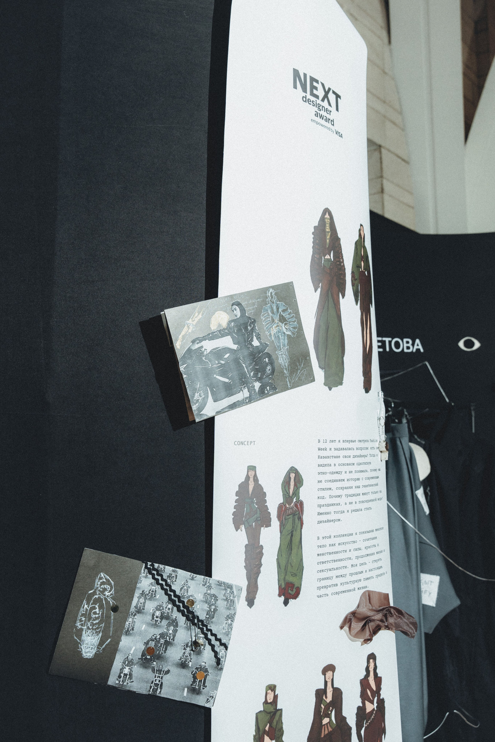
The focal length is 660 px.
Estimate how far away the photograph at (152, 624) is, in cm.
116.1
